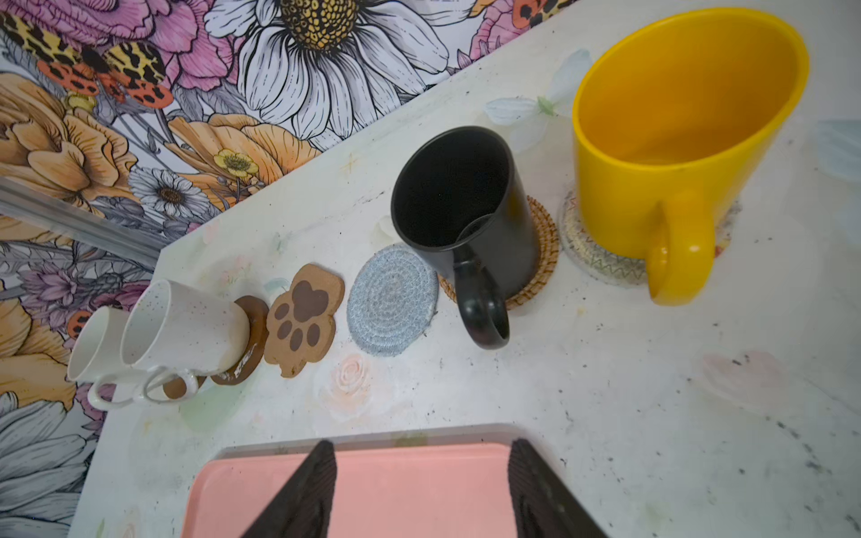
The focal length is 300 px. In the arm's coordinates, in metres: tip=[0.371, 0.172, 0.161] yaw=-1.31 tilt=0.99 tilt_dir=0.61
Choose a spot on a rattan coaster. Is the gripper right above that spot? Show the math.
Rattan coaster: at (548, 236)
Spot straight below the gripper: (515, 443)
Error right in the picture ≈ 0.048 m
Error up in the picture ≈ 0.139 m
Picture right, in the arm's axes = (cos(yaw), sin(yaw)) = (cos(-1.31), sin(-1.31)) = (0.258, -0.966)
Picture up, in the arm's axes = (-sin(yaw), cos(yaw)) = (0.966, 0.258)
Move = error right × picture right + error up × picture up = 0.048 × (0.258, -0.966) + 0.139 × (0.966, 0.258) = (0.147, -0.011) m
New position = tip + move = (0.371, 0.172) + (0.147, -0.011) = (0.518, 0.161) m
Length of the move = √(0.147² + (-0.011)²) = 0.147 m
Lined up (within 0.02 m)? 0.147 ≥ 0.02, so no
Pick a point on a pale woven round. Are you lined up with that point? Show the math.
Pale woven round: at (393, 294)
Spot straight below the gripper: (515, 443)
Error right in the picture ≈ -0.101 m
Error up in the picture ≈ 0.123 m
Picture right, in the arm's axes = (cos(yaw), sin(yaw)) = (cos(-1.31), sin(-1.31)) = (0.258, -0.966)
Picture up, in the arm's axes = (-sin(yaw), cos(yaw)) = (0.966, 0.258)
Move = error right × picture right + error up × picture up = -0.101 × (0.258, -0.966) + 0.123 × (0.966, 0.258) = (0.093, 0.129) m
New position = tip + move = (0.371, 0.172) + (0.093, 0.129) = (0.464, 0.301) m
Length of the move = √(0.093² + 0.129²) = 0.159 m
Lined up (within 0.02 m)? 0.159 ≥ 0.02, so no
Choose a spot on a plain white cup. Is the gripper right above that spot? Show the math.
Plain white cup: at (186, 329)
Spot straight below the gripper: (515, 443)
Error right in the picture ≈ -0.300 m
Error up in the picture ≈ 0.100 m
Picture right, in the arm's axes = (cos(yaw), sin(yaw)) = (cos(-1.31), sin(-1.31)) = (0.258, -0.966)
Picture up, in the arm's axes = (-sin(yaw), cos(yaw)) = (0.966, 0.258)
Move = error right × picture right + error up × picture up = -0.300 × (0.258, -0.966) + 0.100 × (0.966, 0.258) = (0.019, 0.316) m
New position = tip + move = (0.371, 0.172) + (0.019, 0.316) = (0.390, 0.488) m
Length of the move = √(0.019² + 0.316²) = 0.317 m
Lined up (within 0.02 m)? 0.317 ≥ 0.02, so no
